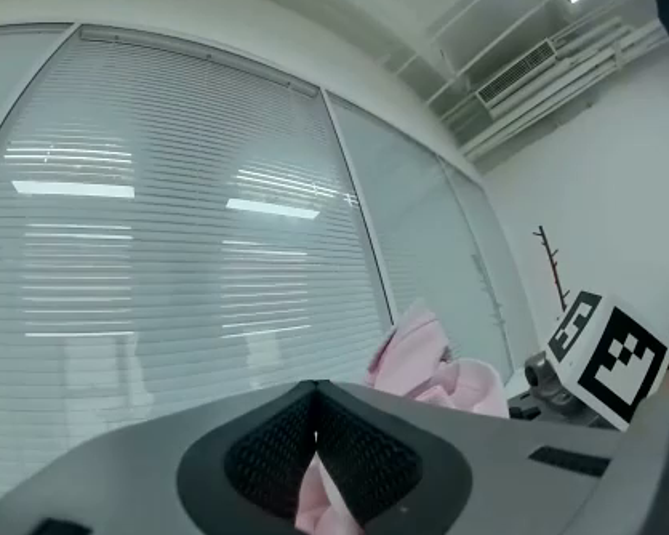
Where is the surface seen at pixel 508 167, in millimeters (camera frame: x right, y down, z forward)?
(1922, -1079, 2259)

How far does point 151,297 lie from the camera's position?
0.39m

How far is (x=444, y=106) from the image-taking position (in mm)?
2273

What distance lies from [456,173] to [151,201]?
2.12 m

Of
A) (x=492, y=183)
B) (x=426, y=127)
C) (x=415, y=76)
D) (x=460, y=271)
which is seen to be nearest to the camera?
(x=460, y=271)

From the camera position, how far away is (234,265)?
1.688 ft

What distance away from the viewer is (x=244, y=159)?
62.4 centimetres

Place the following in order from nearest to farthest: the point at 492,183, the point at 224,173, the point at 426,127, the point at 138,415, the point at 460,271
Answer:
1. the point at 138,415
2. the point at 224,173
3. the point at 460,271
4. the point at 426,127
5. the point at 492,183

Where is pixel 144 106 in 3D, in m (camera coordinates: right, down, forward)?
(-0.516, -0.448, 0.474)

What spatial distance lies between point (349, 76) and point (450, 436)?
179.3cm

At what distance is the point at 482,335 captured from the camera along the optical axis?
1.12m

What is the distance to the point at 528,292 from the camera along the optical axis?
204.9cm

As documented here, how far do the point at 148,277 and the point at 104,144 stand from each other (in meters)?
0.36

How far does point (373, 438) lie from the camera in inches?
2.52

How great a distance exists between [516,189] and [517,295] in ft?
3.85

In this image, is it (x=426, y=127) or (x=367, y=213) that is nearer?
(x=367, y=213)

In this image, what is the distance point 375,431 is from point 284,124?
933mm

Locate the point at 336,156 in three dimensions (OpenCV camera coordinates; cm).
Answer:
(1.4, -43.3, 88.7)

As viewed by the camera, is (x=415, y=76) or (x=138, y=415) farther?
(x=415, y=76)

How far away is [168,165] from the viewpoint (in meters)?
0.48

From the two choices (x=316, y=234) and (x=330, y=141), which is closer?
(x=316, y=234)

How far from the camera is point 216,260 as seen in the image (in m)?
0.49

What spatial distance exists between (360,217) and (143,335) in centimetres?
71.3
